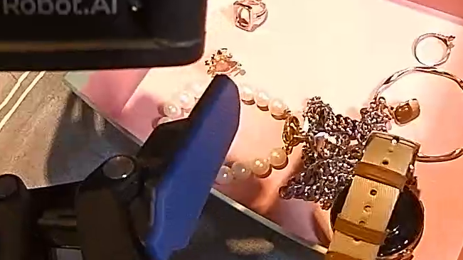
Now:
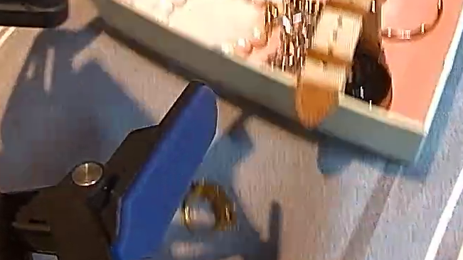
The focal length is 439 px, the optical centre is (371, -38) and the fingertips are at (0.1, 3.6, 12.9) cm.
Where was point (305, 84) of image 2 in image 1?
[336, 256]
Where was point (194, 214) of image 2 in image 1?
out of view
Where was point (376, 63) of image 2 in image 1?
[409, 197]
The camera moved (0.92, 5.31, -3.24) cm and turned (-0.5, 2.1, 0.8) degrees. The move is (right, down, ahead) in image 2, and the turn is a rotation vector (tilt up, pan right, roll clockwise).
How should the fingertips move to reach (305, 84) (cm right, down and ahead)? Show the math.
In image 1: (336, 256)
Lens distortion: too large to triangulate
Depth by eye ≈ 15.5 cm
Right of the camera ≈ -2.4 cm
Down from the camera ≈ 4.5 cm
Offset = (right, down, depth) - fingertips = (-2.4, 4.5, 15.5) - (0.1, 3.6, 12.9) = (-2.5, 0.9, 2.6) cm
Between the fingers? no
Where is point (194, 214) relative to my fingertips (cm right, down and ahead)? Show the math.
In image 1: out of view, so can't triangulate
Depth by eye ≈ 15.9 cm
Right of the camera ≈ -7.9 cm
Down from the camera ≈ 11.2 cm
Offset = (right, down, depth) - fingertips = (-7.9, 11.2, 15.9) - (0.1, 3.6, 12.9) = (-8.0, 7.6, 3.0) cm
Between the fingers? no
